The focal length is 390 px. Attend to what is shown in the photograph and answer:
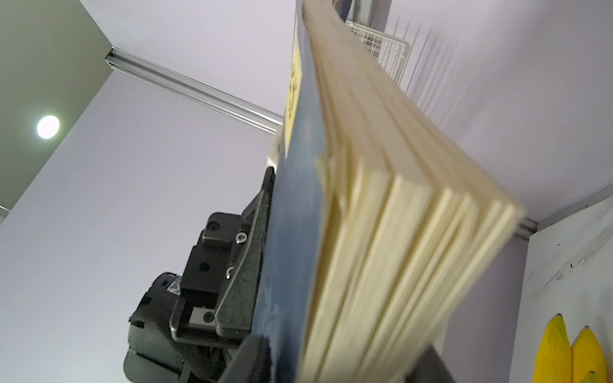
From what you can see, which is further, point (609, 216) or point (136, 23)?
point (136, 23)

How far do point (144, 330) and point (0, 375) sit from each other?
1.995 ft

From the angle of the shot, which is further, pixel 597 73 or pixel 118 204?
pixel 118 204

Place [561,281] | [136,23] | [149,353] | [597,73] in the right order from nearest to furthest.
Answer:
[149,353], [597,73], [561,281], [136,23]

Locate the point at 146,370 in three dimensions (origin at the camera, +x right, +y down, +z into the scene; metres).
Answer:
(-0.112, 0.116, 0.311)

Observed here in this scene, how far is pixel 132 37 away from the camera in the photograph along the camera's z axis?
769mm

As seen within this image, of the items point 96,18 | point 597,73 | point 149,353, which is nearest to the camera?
point 149,353

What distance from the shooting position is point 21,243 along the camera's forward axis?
2.600 ft

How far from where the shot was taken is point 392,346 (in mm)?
78

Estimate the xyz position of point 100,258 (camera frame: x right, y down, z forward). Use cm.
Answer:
(-37.2, 10.7, 77.1)

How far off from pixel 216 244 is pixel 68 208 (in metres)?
0.676

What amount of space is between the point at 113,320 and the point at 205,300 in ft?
1.899

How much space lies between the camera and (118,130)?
32.94 inches

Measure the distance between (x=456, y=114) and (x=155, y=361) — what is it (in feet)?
1.511

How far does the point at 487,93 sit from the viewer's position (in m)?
0.489

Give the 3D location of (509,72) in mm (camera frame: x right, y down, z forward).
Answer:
(242, -133, 439)

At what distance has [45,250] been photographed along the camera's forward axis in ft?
2.577

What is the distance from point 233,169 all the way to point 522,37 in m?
0.560

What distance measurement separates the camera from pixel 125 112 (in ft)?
2.776

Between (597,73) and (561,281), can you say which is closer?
(597,73)

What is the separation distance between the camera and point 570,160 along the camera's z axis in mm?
535

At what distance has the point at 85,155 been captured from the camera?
829 mm

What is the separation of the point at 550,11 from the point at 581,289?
1.156ft
